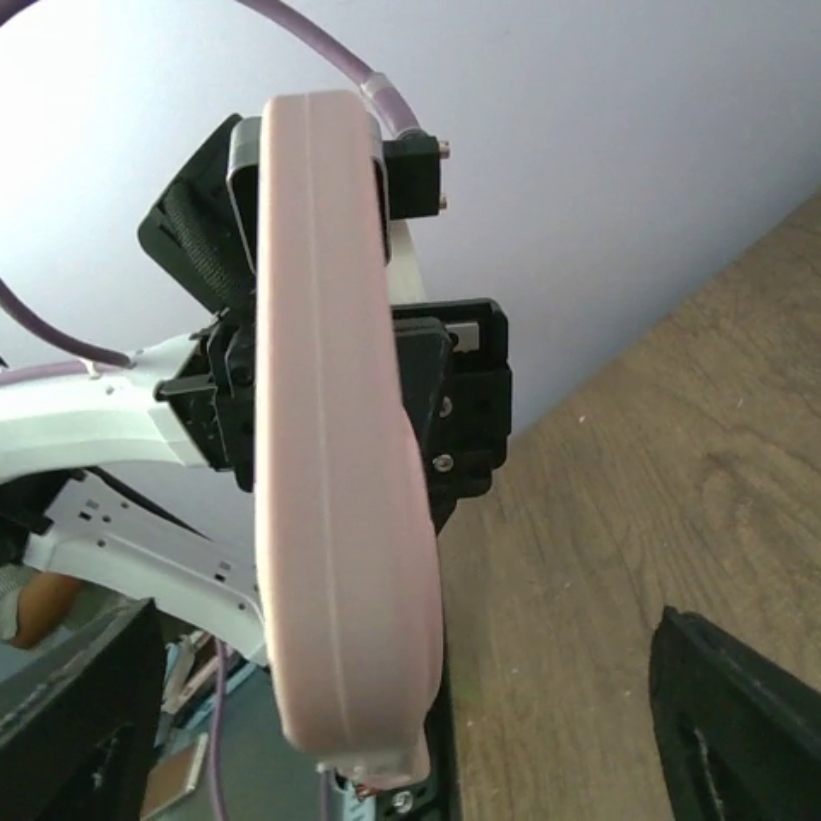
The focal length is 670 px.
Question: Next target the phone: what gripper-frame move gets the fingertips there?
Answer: left: 3.1 cm, down: 0.4 cm and back: 1.7 cm

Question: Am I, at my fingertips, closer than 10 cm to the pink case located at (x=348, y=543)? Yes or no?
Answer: yes

